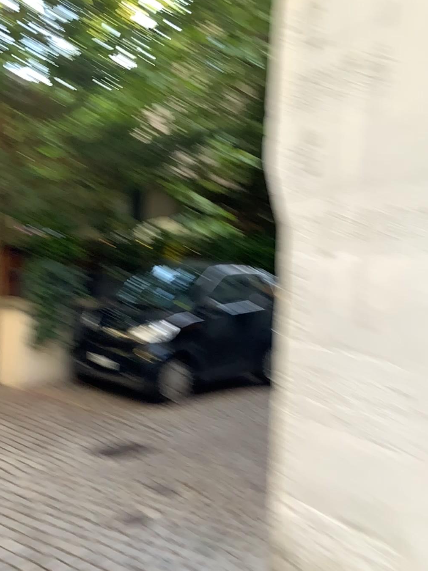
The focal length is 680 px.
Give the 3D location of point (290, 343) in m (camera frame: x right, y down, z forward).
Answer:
(0.30, 0.23, 2.70)

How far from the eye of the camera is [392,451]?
2263 mm

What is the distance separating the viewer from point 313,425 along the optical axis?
2.59 meters

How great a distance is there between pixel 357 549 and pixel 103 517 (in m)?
1.87

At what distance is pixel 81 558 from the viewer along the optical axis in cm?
329

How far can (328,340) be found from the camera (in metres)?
2.53

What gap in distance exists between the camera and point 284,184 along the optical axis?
274 cm

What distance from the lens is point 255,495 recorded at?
14.3ft

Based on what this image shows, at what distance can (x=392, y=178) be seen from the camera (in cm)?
228

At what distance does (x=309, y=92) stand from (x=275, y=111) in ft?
0.73

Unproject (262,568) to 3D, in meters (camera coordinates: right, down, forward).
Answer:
(0.22, 1.29, 3.17)

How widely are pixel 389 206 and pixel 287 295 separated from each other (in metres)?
0.60

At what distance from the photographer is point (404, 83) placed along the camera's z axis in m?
2.24

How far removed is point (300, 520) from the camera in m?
2.66

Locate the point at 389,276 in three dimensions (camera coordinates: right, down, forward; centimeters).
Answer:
(59, -3, 229)
